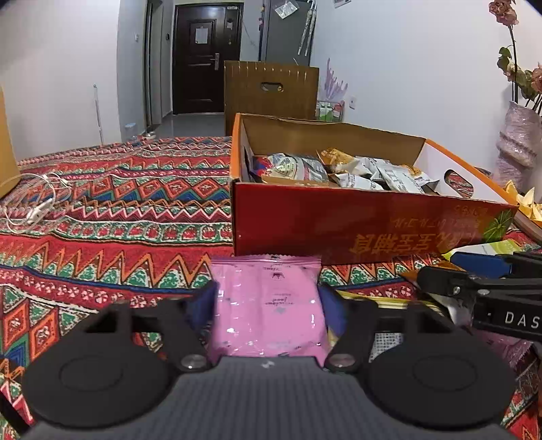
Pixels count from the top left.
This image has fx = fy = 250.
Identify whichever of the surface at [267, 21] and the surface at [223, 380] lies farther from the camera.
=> The surface at [267, 21].
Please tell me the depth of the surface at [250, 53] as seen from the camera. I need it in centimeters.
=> Roughly 357.5cm.
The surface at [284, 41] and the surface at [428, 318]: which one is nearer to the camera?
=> The surface at [428, 318].
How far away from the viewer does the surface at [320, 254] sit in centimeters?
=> Roughly 18.4cm.
